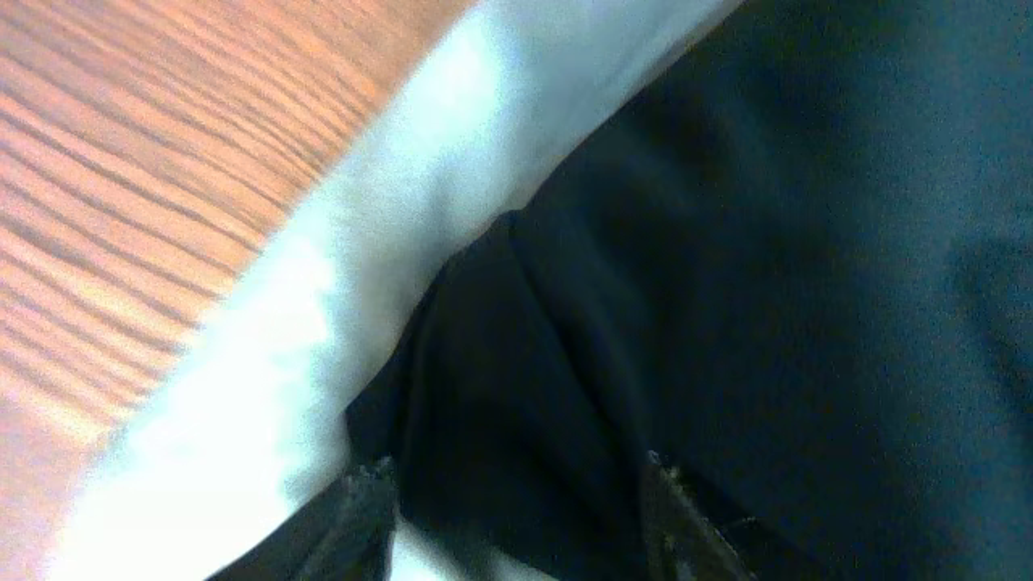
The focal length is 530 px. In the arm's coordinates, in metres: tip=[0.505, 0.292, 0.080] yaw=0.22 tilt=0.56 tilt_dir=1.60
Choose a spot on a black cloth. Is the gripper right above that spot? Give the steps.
Black cloth: at (744, 304)
Spot straight below the gripper: (502, 443)
Gap right in the image: about 0.061 m
Gap up in the image: about 0.035 m
Image right, in the arm's axes = (cos(yaw), sin(yaw)) = (cos(0.22), sin(0.22)) = (0.976, 0.218)
Image up, in the arm's axes = (-sin(yaw), cos(yaw)) = (-0.218, 0.976)
Move = gap right * image right + gap up * image up = 0.061 * (0.976, 0.218) + 0.035 * (-0.218, 0.976) = (0.052, 0.047) m
Target = tip + move = (0.505, 0.292) + (0.052, 0.047) = (0.557, 0.339) m
Distance to move = sqrt(0.052^2 + 0.047^2) = 0.070 m
Lined up (within 0.02 m)? 0.070 >= 0.02, so no
